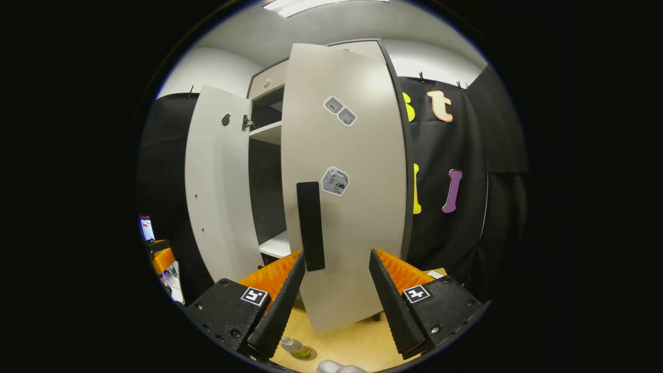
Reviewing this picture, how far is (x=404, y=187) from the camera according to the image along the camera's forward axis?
32.0 cm

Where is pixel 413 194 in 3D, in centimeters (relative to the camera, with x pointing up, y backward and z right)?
(1.1, -32.2, 18.6)

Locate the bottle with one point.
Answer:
(296, 347)

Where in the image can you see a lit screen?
(147, 228)

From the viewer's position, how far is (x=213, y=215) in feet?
1.168

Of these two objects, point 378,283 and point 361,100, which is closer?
point 378,283

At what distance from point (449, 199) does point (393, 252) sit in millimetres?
732

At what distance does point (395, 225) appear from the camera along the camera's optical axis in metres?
0.335

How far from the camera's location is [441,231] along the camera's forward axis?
0.806 m

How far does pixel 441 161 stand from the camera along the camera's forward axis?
0.737 metres

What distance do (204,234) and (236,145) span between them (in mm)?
337

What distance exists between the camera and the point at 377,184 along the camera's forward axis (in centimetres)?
31.9

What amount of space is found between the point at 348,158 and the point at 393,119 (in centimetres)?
16.0

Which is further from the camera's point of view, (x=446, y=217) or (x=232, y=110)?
(x=446, y=217)

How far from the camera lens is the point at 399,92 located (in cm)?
27.4

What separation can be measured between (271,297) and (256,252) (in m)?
0.535

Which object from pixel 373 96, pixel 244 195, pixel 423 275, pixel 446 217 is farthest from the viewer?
pixel 446 217

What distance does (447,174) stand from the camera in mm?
739

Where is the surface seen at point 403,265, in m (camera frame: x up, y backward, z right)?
(-0.063, -0.109, 0.060)
